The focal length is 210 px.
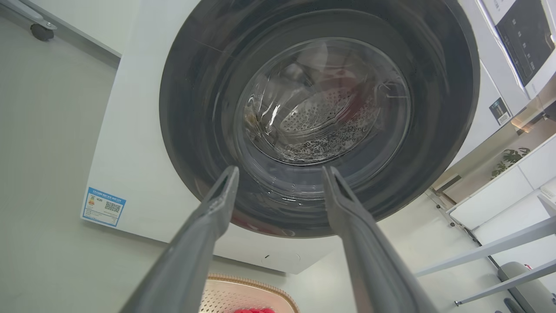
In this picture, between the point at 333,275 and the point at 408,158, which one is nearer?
the point at 408,158

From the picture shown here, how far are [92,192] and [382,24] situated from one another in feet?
1.946

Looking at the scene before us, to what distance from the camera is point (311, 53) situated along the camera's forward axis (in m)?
0.285

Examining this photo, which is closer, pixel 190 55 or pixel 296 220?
pixel 190 55

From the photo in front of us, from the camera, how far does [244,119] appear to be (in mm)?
347

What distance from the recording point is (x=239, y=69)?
0.282m

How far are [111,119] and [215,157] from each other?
0.179 m

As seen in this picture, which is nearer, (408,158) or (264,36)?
(264,36)

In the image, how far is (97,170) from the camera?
40.4cm

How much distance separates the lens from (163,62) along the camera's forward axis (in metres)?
0.285

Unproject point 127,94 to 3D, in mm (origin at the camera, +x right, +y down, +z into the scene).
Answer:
(-229, -110, 315)

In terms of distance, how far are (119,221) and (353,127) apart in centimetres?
56.5

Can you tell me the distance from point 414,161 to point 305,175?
20.1cm

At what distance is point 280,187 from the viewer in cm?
43.5

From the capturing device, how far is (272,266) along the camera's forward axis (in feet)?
2.104

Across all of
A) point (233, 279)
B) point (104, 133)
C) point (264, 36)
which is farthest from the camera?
point (233, 279)

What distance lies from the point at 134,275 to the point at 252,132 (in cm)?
42.4

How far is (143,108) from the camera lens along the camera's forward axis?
0.328 metres

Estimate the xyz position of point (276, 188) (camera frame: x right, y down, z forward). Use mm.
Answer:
(-5, 43, 432)

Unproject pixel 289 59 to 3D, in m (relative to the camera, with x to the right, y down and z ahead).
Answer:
(0.014, -0.145, 0.286)

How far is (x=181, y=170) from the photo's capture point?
0.372 meters

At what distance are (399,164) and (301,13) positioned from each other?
0.997 feet

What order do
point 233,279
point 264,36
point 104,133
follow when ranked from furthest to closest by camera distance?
point 233,279 → point 104,133 → point 264,36
